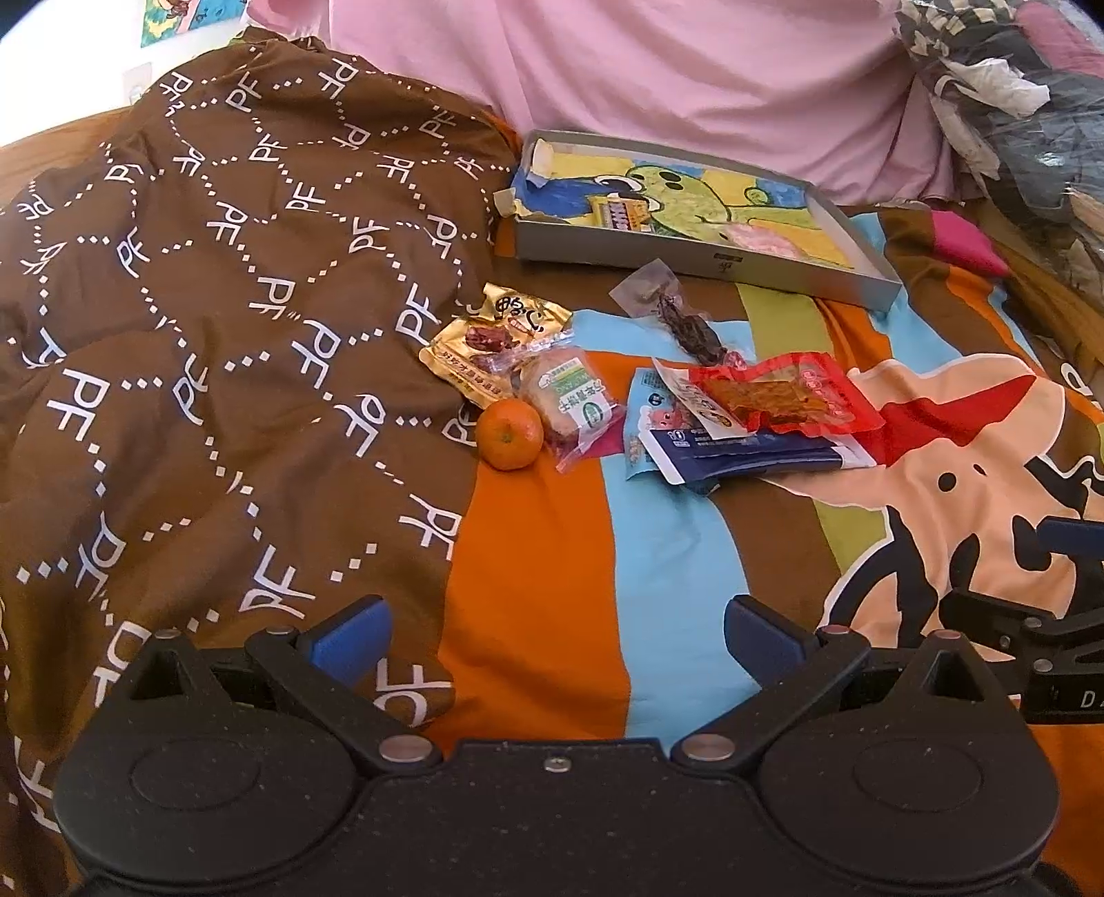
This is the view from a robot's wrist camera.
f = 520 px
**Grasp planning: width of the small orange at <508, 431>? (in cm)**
Somewhere near 3.6 centimetres.

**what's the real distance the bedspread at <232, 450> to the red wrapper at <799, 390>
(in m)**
Around 0.351 metres.

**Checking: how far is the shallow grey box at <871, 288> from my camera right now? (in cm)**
37.6 centimetres or so.

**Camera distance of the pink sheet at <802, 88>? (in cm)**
It's about 45.2 centimetres away.

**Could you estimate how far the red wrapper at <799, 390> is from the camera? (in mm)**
It's roughly 335 millimetres from the lens.

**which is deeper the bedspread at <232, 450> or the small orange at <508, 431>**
That would be the small orange.

